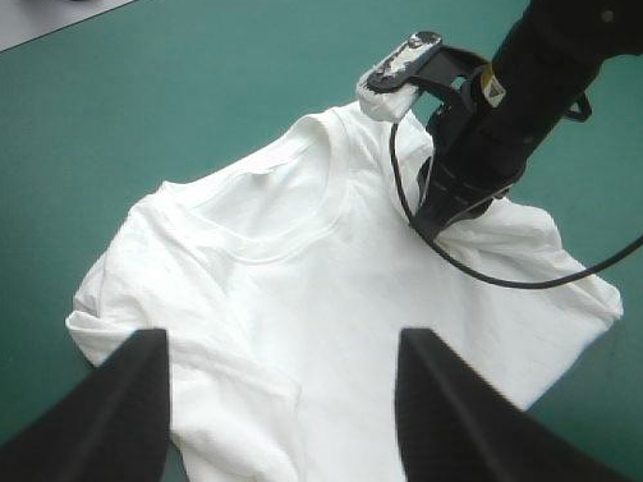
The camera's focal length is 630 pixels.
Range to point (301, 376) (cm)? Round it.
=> In this image, the depth of point (301, 376) is roughly 47 cm.
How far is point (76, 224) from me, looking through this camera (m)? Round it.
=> From where the picture was taken, point (76, 224) is about 0.52 m away.
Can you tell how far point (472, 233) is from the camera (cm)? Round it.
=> The range from the camera to point (472, 233) is 53 cm.
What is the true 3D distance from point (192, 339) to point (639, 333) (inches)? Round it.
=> Point (192, 339) and point (639, 333) are 14 in apart.
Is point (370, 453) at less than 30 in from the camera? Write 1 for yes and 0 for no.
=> 1
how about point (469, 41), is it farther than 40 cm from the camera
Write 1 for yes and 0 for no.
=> 1
